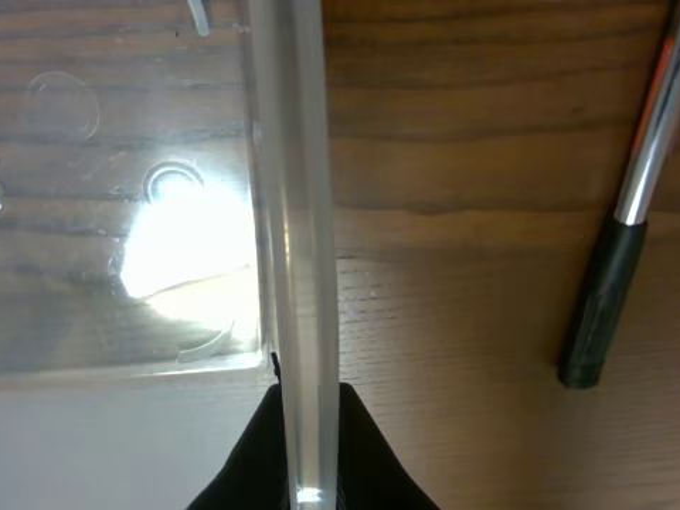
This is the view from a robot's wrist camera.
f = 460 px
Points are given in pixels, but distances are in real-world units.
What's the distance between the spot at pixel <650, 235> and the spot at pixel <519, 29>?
9.9 centimeters
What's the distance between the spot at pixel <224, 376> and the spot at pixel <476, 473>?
14.9 centimeters
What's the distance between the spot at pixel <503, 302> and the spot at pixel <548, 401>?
7.0 centimeters
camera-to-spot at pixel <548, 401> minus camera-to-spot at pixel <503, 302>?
3.5 centimeters
